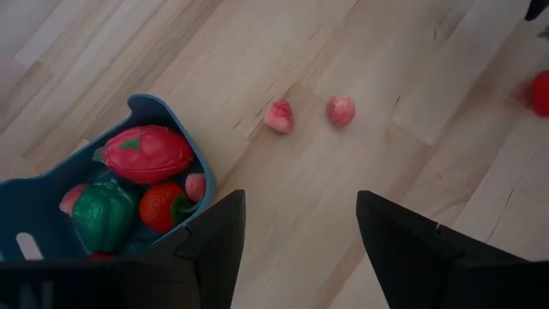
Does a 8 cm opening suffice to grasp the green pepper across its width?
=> yes
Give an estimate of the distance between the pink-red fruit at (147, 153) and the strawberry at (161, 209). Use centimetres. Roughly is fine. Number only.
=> 4
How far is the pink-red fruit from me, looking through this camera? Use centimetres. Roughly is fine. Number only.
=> 21
